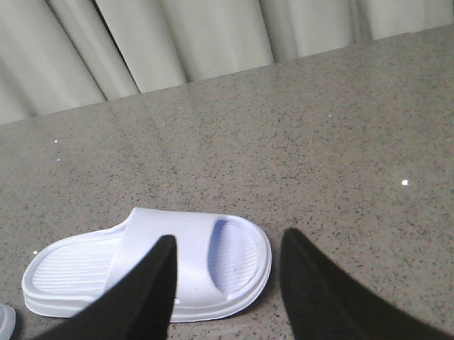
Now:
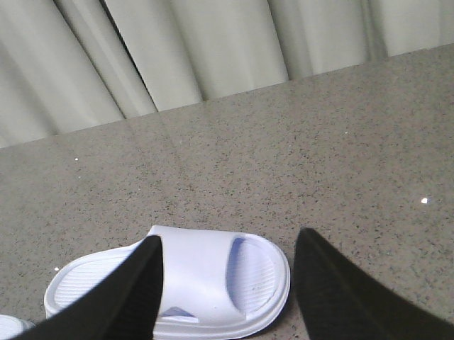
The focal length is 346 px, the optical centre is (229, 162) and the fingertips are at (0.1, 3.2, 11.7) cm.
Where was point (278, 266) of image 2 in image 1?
[260, 247]
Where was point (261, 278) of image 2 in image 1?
[243, 258]
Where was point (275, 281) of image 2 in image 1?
[257, 262]
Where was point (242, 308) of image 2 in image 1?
[224, 288]
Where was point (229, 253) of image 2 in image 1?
[211, 234]
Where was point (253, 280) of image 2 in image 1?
[235, 260]
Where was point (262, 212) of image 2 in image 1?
[245, 195]
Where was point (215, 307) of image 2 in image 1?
[196, 288]
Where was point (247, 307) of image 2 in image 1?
[229, 288]
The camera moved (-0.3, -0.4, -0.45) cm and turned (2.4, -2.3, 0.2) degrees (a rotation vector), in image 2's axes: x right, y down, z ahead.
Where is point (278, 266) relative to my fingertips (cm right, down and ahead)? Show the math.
In image 1: (260, 247)
Lens distortion: small
Without the rotation = (260, 247) rotated by (-2.4, 2.3, -0.2) degrees = (275, 263)
Disparity in x = 275 − 278 = -3 px, too small to triangulate
Depth ≈ 28.9 cm
Right of the camera = (x − centre x) × depth ÷ focal length = (278 − 229) × 28.9 ÷ 346 = 4.1 cm
Down from the camera = (y − centre y) × depth ÷ focal length = (266 − 162) × 28.9 ÷ 346 = 8.7 cm
Offset = (right, down, depth) − fingertips = (4.1, 8.7, 28.9) − (0.1, 3.2, 11.7) = (4.0, 5.5, 17.2) cm
If I closed now, would that point be between the fingertips? no
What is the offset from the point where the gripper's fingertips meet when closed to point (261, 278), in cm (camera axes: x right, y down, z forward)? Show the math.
In image 1: (243, 258)
Lens distortion: small
Without the rotation = (243, 258) rotated by (-2.4, 2.3, -0.2) degrees = (258, 274)
Disparity in y = 274 − 278 = -4 px, too small to triangulate
Depth ≈ 29.3 cm
Right of the camera = (x − centre x) × depth ÷ focal length = (261 − 229) × 29.3 ÷ 346 = 2.7 cm
Down from the camera = (y − centre y) × depth ÷ focal length = (278 − 162) × 29.3 ÷ 346 = 9.8 cm
Offset = (right, down, depth) − fingertips = (2.7, 9.8, 29.3) − (0.1, 3.2, 11.7) = (2.6, 6.6, 17.6) cm
If I closed now, would that point be between the fingertips? no
